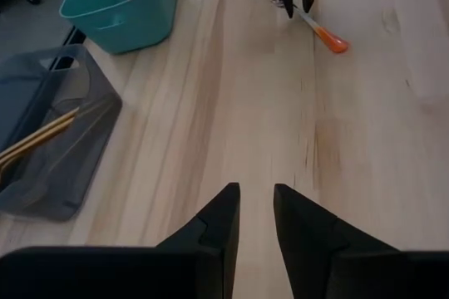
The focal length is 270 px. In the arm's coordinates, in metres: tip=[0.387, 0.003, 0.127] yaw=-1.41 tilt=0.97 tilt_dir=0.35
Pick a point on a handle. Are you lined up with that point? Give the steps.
Handle: pixel (56, 127)
Going straight down, the gripper lands at: (293, 264)
Error right in the image ≈ -0.258 m
Error up in the image ≈ 0.160 m
Image right, in the arm's axes = (cos(yaw), sin(yaw)) = (cos(-1.41), sin(-1.41)) = (0.160, -0.987)
Image up, in the arm's axes = (-sin(yaw), cos(yaw)) = (0.987, 0.160)
Move = error right · image right + error up · image up = -0.258 · (0.160, -0.987) + 0.160 · (0.987, 0.160) = (0.117, 0.280) m
Target = tip + move = (0.387, 0.003) + (0.117, 0.280) = (0.504, 0.283) m
Distance to move = √(0.117² + 0.280²) = 0.303 m
Lined up (within 0.02 m)? 0.303 ≥ 0.02, so no
